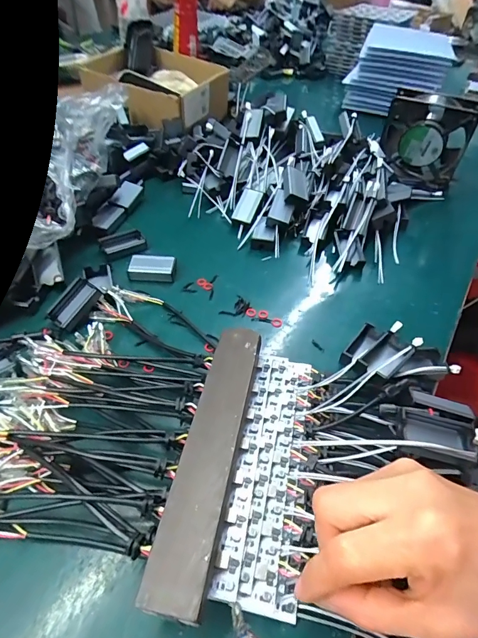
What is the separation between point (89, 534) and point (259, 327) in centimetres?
22.8

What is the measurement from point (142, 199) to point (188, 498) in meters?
0.420

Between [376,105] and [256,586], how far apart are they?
85.5cm

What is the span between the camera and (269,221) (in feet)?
1.562

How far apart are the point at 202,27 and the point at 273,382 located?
4.186 feet

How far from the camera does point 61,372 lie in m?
0.324

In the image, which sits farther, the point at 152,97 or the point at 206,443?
the point at 152,97

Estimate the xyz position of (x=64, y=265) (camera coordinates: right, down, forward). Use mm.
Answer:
(-191, -58, 419)

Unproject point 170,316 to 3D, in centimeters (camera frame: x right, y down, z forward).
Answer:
(-7.0, -0.3, 39.3)

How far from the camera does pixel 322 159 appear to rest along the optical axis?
1.672 feet

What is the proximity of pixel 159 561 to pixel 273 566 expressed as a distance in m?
0.071

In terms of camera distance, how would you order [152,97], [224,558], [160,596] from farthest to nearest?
1. [152,97]
2. [224,558]
3. [160,596]

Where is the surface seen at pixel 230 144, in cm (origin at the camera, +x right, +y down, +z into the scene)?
(-1.2, -24.0, 52.6)

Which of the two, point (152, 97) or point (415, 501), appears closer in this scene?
point (415, 501)

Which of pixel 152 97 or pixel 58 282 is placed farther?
pixel 152 97

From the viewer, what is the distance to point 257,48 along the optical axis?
35.77 inches

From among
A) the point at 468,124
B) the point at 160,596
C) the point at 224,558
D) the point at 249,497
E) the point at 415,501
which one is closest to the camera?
the point at 415,501

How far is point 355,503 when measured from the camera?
0.195 meters

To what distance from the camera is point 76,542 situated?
25.1 cm

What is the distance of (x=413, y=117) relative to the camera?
55.3cm

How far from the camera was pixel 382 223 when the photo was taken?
1.561 ft

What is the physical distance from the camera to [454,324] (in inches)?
15.95

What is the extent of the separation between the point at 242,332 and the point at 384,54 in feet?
2.217
